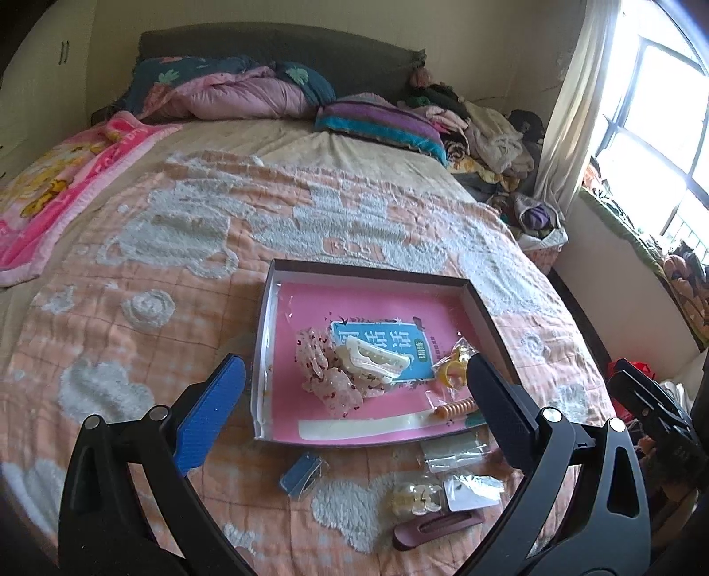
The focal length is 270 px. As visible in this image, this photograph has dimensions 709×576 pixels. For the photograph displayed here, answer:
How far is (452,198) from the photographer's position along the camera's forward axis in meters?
0.79

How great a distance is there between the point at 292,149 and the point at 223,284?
606 millimetres

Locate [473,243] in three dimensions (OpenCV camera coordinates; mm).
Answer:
(282, -91, 596)

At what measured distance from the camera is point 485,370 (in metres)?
0.09

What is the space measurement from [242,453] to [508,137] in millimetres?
1976

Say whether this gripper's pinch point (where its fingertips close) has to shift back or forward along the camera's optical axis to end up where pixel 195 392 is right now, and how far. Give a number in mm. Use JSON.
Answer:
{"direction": "back", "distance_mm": 57}

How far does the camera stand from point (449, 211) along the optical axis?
2.274 ft

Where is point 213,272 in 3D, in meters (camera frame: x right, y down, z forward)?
(-0.190, -0.014, 0.336)

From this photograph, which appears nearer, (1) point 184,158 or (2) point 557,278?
(1) point 184,158

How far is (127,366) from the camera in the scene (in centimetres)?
20.7

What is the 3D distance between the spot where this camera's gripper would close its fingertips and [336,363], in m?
0.14

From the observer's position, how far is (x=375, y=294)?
381 mm

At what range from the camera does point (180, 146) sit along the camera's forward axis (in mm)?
656

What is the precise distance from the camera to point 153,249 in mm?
333

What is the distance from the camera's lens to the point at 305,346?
233 mm

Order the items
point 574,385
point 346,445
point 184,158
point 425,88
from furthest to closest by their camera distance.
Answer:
point 425,88 > point 184,158 > point 574,385 > point 346,445

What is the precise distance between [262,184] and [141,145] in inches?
21.09

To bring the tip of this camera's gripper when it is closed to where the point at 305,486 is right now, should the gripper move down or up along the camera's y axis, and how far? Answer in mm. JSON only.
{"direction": "down", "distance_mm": 130}

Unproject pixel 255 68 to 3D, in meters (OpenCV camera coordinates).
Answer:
(-0.452, -0.986, 0.912)

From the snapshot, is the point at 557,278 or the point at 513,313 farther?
the point at 557,278

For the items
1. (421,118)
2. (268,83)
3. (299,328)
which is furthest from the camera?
(421,118)

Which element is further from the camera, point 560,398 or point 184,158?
point 184,158

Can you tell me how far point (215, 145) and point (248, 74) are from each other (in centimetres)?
54.0

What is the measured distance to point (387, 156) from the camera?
37.28 inches

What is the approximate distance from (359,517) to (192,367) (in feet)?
0.72

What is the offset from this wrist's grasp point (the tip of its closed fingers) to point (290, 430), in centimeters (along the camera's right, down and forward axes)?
(-5.9, 10.3, 9.2)

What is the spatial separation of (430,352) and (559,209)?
5.617 ft
